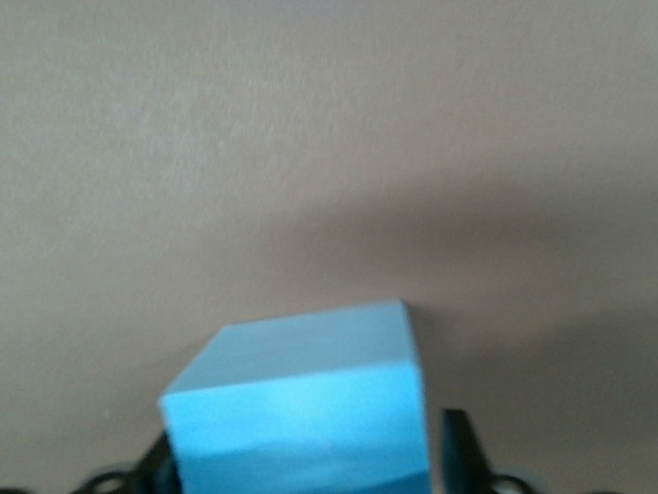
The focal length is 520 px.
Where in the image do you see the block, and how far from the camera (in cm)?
(306, 447), 11.6 cm

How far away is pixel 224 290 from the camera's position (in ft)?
0.59

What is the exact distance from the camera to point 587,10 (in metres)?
0.16

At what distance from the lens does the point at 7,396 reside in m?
0.19

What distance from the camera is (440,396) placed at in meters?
0.18

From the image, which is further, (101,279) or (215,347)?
(101,279)

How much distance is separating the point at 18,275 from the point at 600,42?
0.682 feet

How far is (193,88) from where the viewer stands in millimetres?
171

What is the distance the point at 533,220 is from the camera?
168 mm

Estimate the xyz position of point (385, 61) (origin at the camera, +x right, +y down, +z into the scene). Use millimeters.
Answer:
(18, -59, 165)

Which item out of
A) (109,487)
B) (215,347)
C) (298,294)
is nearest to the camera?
(109,487)

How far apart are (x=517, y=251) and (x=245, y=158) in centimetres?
9.5

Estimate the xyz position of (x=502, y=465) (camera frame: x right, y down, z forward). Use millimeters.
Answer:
(61, 77, 181)

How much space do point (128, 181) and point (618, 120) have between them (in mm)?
162

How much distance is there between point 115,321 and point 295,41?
112mm

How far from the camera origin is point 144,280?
0.18 metres

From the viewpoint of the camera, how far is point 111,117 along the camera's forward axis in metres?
0.17

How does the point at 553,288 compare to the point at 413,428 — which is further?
the point at 553,288
